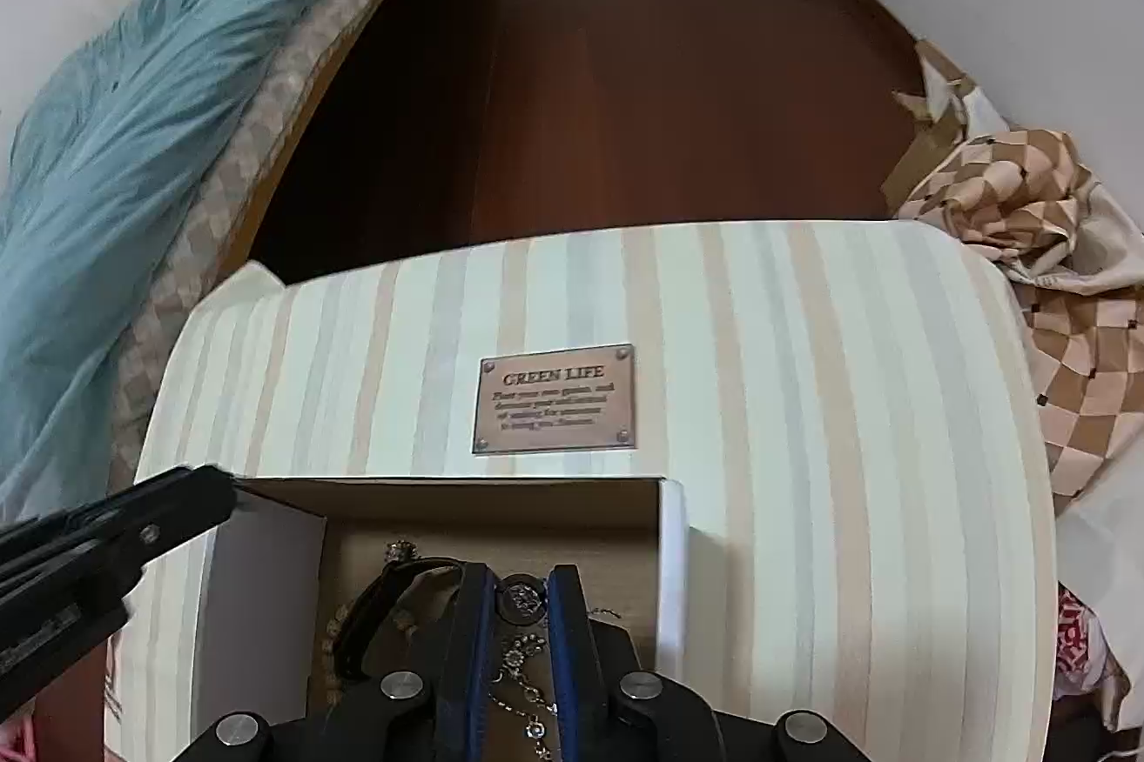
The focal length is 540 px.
If this photo were flipped left to right, which half would the part of the white cardboard box at (262, 567) appear in, right or left?
right

After a vertical flip (top swapped with bottom), which half of the image would the part of the white cardboard box at (262, 567) be in, left or right?
left

